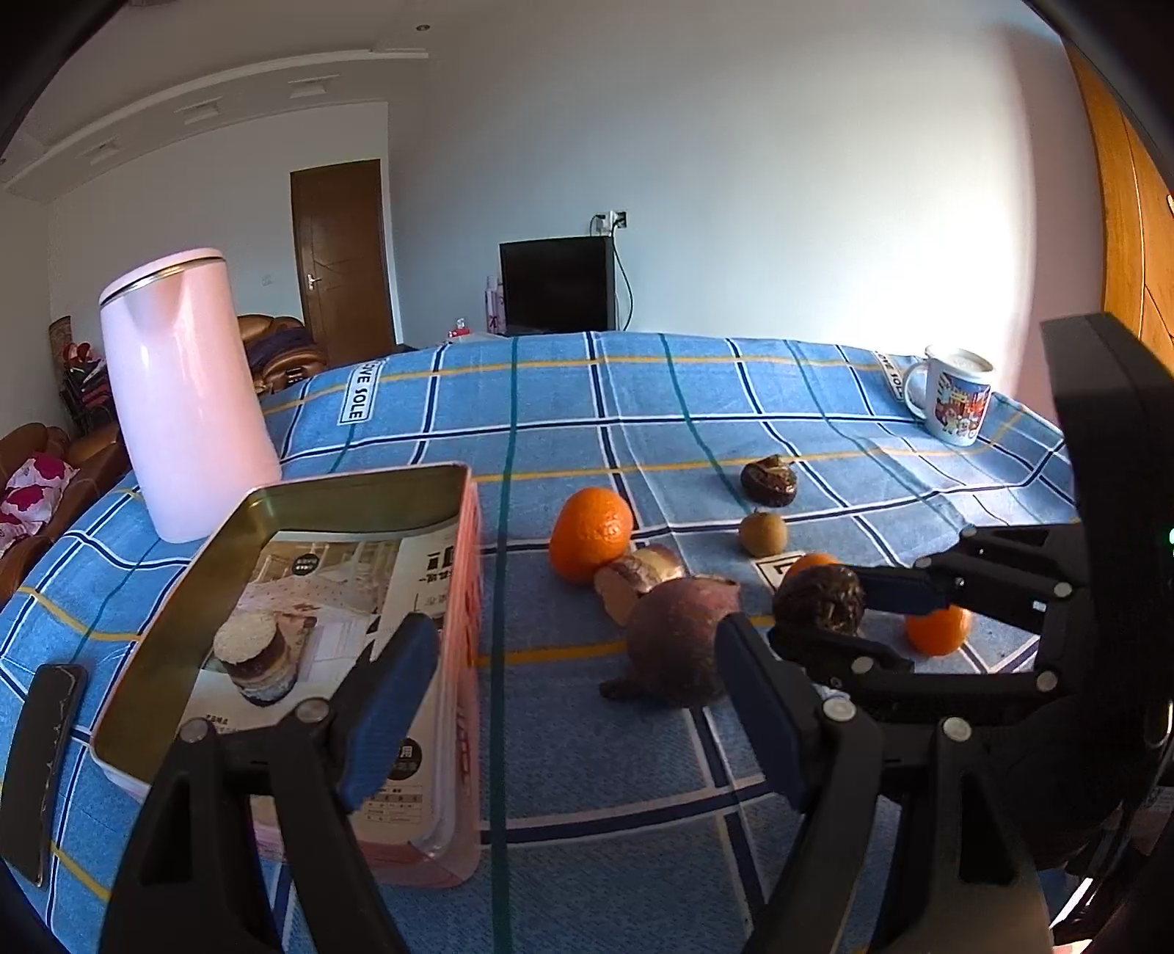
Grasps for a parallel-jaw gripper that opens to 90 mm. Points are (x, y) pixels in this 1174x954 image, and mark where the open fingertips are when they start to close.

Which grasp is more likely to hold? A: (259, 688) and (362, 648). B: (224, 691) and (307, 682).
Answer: B

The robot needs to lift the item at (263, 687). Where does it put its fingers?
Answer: [[224, 704], [310, 637]]

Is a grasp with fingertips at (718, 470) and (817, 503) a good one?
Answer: Yes

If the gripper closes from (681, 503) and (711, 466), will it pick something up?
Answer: No

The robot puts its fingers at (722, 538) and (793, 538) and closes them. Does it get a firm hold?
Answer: Yes

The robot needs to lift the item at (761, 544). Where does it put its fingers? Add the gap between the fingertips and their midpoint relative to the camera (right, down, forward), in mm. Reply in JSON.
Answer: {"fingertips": [[726, 559], [792, 527]], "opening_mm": 58, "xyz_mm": [106, 23, 237]}

